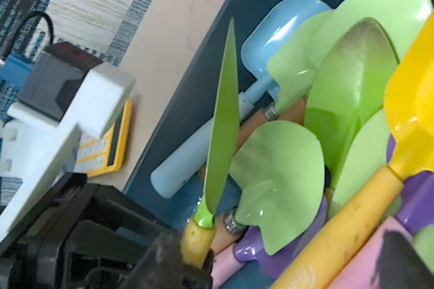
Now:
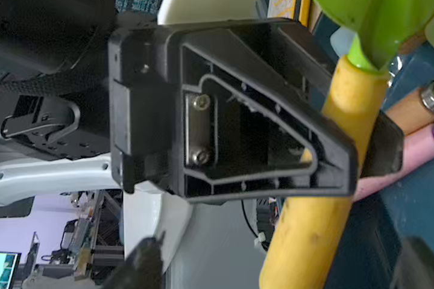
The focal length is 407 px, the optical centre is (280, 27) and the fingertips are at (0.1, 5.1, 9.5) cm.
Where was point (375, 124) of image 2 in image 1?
[205, 262]
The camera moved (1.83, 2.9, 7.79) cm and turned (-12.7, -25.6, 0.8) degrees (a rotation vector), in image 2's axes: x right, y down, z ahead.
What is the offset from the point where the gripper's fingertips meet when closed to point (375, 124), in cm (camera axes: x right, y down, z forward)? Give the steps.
In image 1: (205, 262)
Lens distortion: small, but non-square pixels can throw off triangulation
Depth by eye ≈ 14.9 cm
Right of the camera ≈ 3.5 cm
Down from the camera ≈ 3.3 cm
From the fingertips = (right, down, depth) - fingertips = (3.5, 3.3, 14.9) - (0.1, 5.1, 9.5) = (3.4, -1.8, 5.4) cm
If I closed now, would that point be between the fingertips? no
